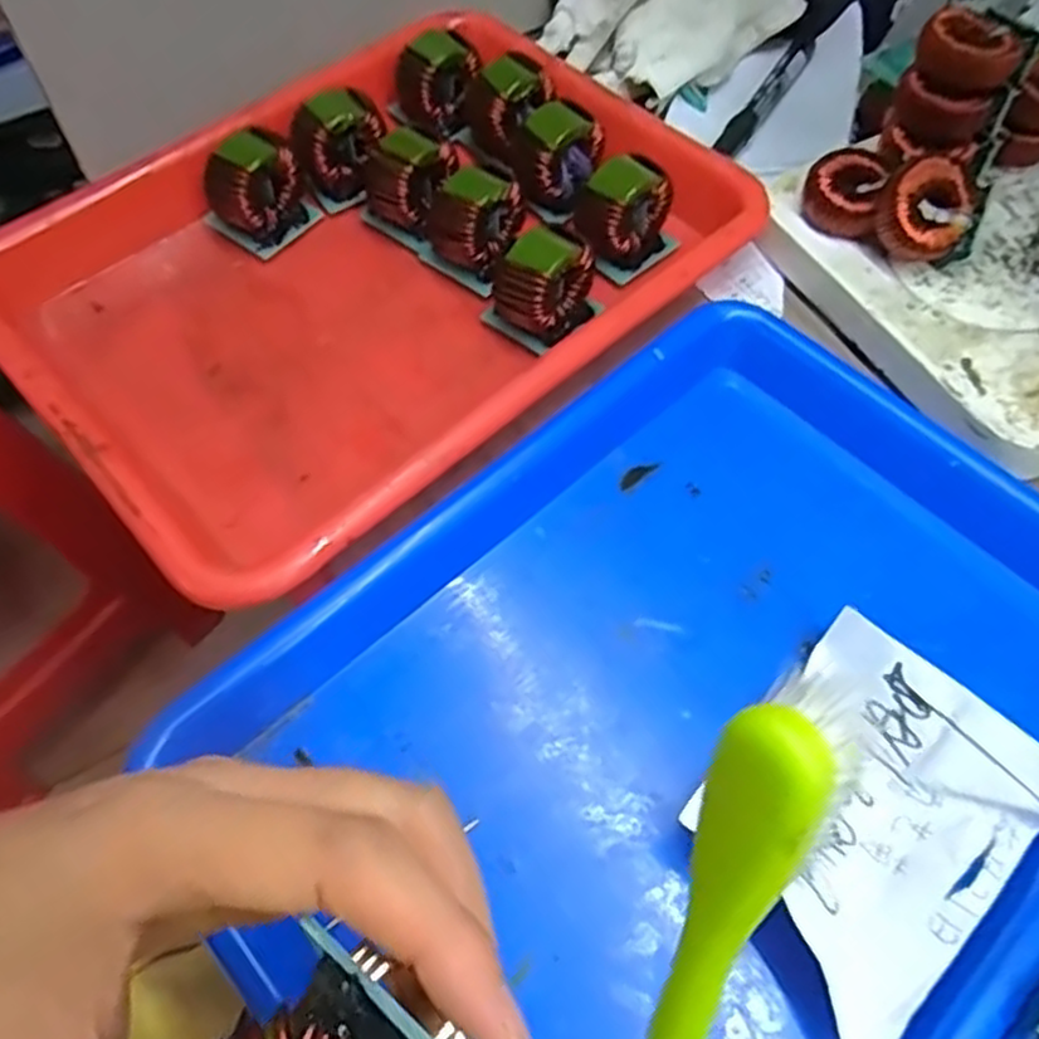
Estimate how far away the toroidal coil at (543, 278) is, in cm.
38.6
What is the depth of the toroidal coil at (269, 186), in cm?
42.9
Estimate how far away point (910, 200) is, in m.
0.371
